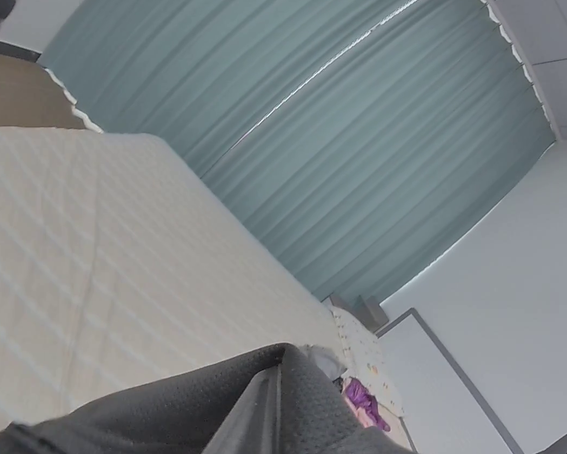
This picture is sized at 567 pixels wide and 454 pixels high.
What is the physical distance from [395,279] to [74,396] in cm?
222.0

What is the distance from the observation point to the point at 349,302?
7.208ft

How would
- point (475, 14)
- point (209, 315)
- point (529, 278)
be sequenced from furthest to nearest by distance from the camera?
1. point (475, 14)
2. point (529, 278)
3. point (209, 315)

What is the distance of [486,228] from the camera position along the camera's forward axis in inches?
75.28

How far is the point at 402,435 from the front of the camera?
3.761 ft

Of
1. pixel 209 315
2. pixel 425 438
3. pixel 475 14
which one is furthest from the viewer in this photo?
pixel 475 14

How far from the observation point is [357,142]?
181.9 cm

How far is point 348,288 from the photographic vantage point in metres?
2.15

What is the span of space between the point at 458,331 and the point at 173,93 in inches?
93.02

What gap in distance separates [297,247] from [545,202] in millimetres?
1917

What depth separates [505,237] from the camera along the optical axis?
1694 mm

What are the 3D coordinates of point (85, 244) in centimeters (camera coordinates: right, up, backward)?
(-43.3, -3.6, -53.5)

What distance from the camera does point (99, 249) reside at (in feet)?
1.85

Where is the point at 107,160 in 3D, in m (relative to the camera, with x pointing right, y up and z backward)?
(-0.592, 0.224, -0.842)

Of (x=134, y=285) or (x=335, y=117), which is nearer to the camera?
(x=134, y=285)

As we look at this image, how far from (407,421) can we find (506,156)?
210.5cm

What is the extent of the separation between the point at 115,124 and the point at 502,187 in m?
3.03

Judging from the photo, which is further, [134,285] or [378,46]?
[378,46]

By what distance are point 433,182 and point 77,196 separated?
2115 mm

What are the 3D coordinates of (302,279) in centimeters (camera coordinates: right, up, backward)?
(14.3, -39.6, -210.3)

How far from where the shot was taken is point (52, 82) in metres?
1.59

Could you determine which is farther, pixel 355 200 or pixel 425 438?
pixel 355 200

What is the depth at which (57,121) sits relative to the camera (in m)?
1.37
